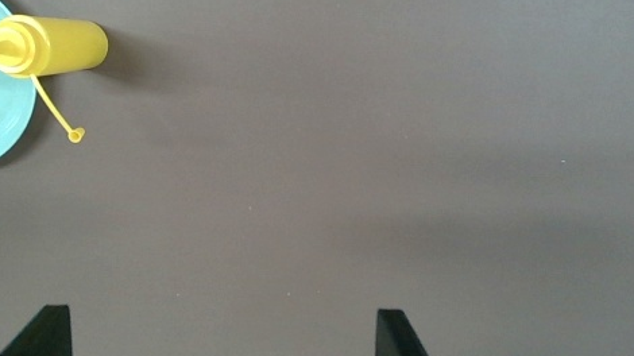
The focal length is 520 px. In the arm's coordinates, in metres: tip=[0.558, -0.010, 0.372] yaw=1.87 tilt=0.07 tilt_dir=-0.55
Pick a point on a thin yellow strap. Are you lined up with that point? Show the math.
Thin yellow strap: at (74, 134)
Where the gripper would land: (266, 131)
Error right in the picture: about -0.149 m
Error up in the picture: about 0.018 m
Picture right, in the arm's axes = (cos(yaw), sin(yaw)) = (cos(1.87), sin(1.87)) = (-0.295, 0.956)
Picture up, in the arm's axes = (-sin(yaw), cos(yaw)) = (-0.956, -0.295)
Move = error right * picture right + error up * picture up = -0.149 * (-0.295, 0.956) + 0.018 * (-0.956, -0.295) = (0.027, -0.148) m
New position = tip + move = (0.558, -0.010) + (0.027, -0.148) = (0.585, -0.158) m
Distance to move = sqrt(0.027^2 + (-0.148)^2) = 0.150 m
Lined up (within 0.02 m)? 0.150 >= 0.02, so no
